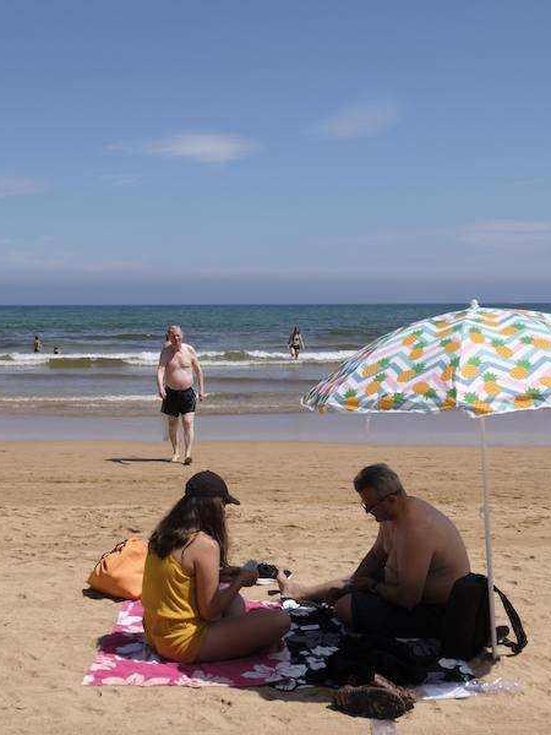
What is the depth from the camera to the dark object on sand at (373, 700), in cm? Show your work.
Edge pixels: (334, 696), (414, 707)
Actual size across the view ≈ 36.4 cm
Size in the image = sqrt((414 - 334)^2 + (707 - 696)^2) = 81 px
Focal length ≈ 860 px
Distance from the camera = focal length * actual size / size in the image = 860 * 36.4 / 81 = 386.5 cm
